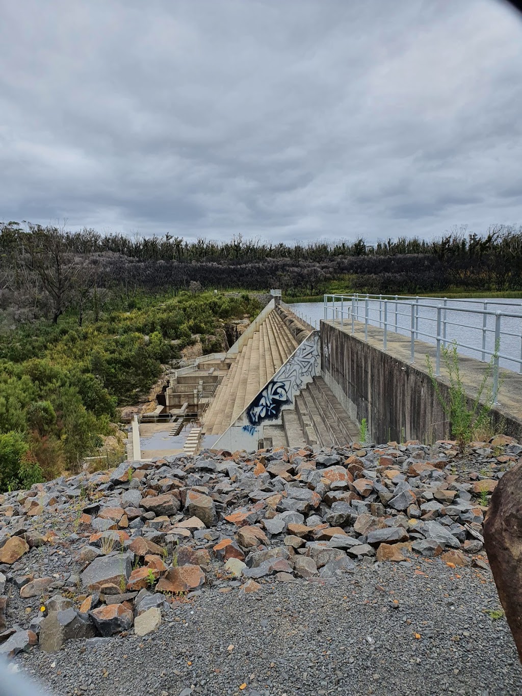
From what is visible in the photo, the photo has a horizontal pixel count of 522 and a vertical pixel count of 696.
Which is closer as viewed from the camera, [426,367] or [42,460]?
[426,367]

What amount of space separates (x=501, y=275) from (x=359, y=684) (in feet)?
159

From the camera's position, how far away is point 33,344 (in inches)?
985

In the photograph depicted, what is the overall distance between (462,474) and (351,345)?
23.5 feet

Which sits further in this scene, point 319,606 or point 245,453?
point 245,453

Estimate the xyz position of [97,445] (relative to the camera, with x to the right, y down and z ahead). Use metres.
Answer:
(-4.90, 2.93, 13.68)

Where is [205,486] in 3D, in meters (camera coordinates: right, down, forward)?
(-0.60, 1.48, 4.90)

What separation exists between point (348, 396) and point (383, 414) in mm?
2977

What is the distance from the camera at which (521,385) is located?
5660mm

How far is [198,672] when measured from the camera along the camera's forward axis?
211cm

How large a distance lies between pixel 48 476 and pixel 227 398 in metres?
9.00

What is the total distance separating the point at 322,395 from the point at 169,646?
451 inches

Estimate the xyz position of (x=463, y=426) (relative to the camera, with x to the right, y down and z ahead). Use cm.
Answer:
(206, 80, 466)

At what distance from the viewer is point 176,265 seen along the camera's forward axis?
63.5m

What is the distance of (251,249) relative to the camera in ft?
249

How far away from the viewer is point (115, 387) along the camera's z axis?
2322 centimetres

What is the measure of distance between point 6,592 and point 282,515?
205 cm

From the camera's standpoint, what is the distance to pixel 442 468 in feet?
14.8

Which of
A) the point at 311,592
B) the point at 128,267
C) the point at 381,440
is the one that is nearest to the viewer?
the point at 311,592

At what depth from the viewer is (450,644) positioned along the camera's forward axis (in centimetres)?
205

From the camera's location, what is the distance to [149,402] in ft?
75.7

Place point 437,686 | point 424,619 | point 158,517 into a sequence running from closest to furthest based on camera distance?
point 437,686
point 424,619
point 158,517
